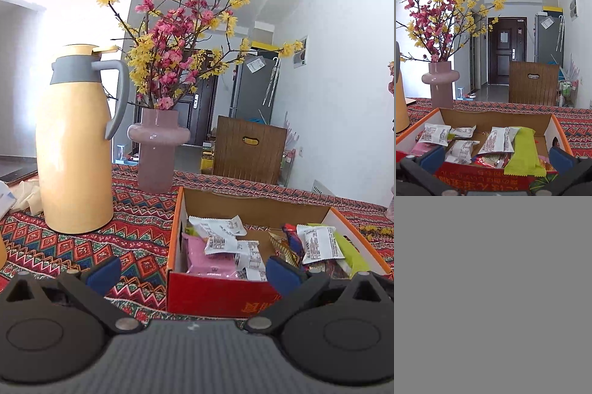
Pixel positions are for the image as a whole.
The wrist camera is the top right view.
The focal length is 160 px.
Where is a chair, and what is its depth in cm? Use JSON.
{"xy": [533, 83], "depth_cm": 120.1}
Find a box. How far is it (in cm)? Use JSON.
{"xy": [475, 178], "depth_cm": 22.6}
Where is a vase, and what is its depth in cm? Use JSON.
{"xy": [440, 83], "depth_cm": 54.9}
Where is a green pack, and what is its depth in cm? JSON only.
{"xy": [524, 151], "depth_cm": 23.3}
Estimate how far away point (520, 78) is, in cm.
122.2
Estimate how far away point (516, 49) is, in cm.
455.3
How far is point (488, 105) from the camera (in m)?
0.695
